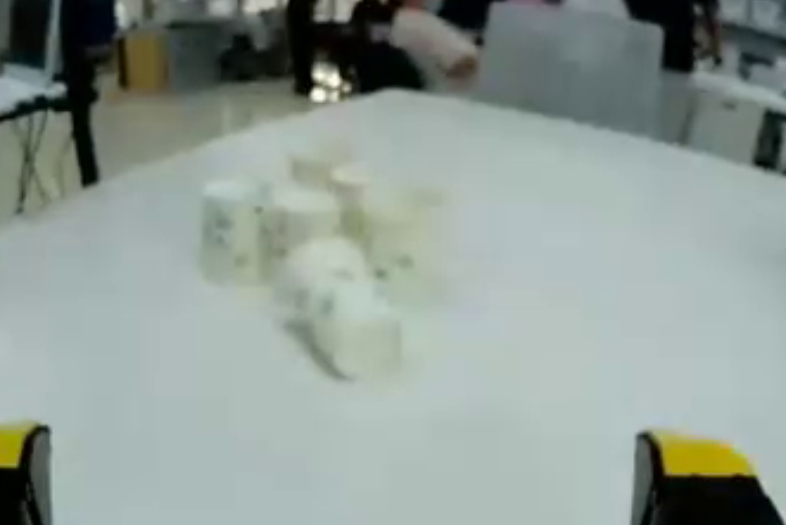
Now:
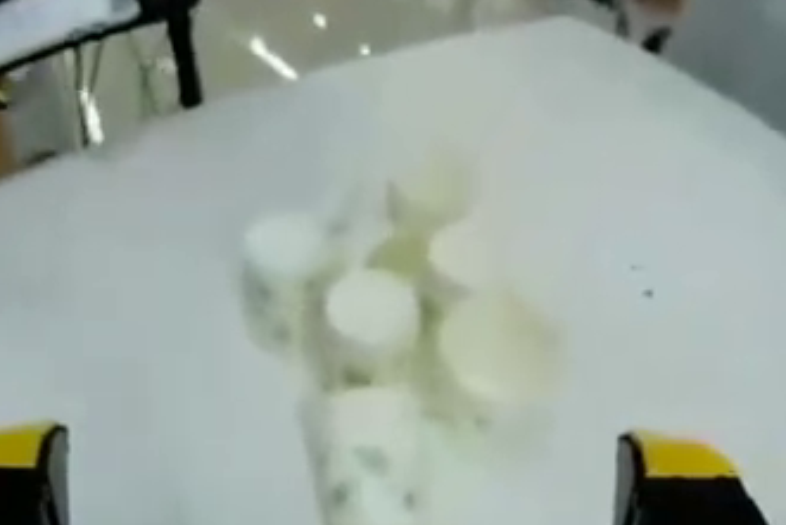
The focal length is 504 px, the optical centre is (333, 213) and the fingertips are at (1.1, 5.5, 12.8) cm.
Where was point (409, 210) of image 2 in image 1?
[310, 168]
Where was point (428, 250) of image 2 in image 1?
[332, 174]
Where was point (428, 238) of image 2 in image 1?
[330, 169]
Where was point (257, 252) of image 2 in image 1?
[213, 192]
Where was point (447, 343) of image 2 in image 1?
[365, 204]
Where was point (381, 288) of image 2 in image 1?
[309, 191]
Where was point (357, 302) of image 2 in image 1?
[297, 197]
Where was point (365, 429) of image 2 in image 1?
[329, 257]
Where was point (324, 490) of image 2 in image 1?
[307, 315]
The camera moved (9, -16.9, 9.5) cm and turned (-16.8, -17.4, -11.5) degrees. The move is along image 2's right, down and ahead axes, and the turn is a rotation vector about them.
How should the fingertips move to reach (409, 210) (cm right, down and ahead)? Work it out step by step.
In image 1: (310, 168)
Lens distortion: small
Without the rotation = (310, 168) rotated by (16.8, 17.4, 11.5) degrees = (497, 18)
Parallax in y = 18 - 210 = -192 px
Pixels from centre = 18 - 213 = -195 px
Depth = (focal length * move down - pixels from centre * move ahead) / parallax = (504 * (-16.9) - (-195) * 9.5) / (-192) = (-8517.6 - (-1852.5)) / (-192) = -6665.1 / (-192) = 34.7 cm
Right of the camera = (x - centre x) * depth / focal length = (409 - 333) * 34.7 / 504 = 5.2 cm
Down from the camera = (y - centre y) * depth / focal length = (210 - 213) * 34.7 / 504 = -0.2 cm
Offset = (right, down, depth) - fingertips = (5.2, -0.2, 34.7) - (1.1, 5.5, 12.8) = (4.1, -5.7, 21.9) cm
Between the fingers? no
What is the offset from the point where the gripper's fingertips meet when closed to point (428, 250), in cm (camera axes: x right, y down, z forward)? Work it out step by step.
In image 1: (332, 174)
Lens distortion: small
Without the rotation = (332, 174) rotated by (16.8, 17.4, 11.5) degrees = (521, 28)
Parallax in y = 28 - 250 = -222 px
Pixels from centre = 28 - 213 = -185 px
Depth = (focal length * move down - pixels from centre * move ahead) / parallax = (504 * (-16.9) - (-185) * 9.5) / (-222) = (-8517.6 - (-1757.5)) / (-222) = -6760.1 / (-222) = 30.5 cm
Right of the camera = (x - centre x) * depth / focal length = (428 - 333) * 30.5 / 504 = 5.7 cm
Down from the camera = (y - centre y) * depth / focal length = (250 - 213) * 30.5 / 504 = 2.2 cm
Offset = (right, down, depth) - fingertips = (5.7, 2.2, 30.5) - (1.1, 5.5, 12.8) = (4.6, -3.3, 17.7) cm
Between the fingers? no
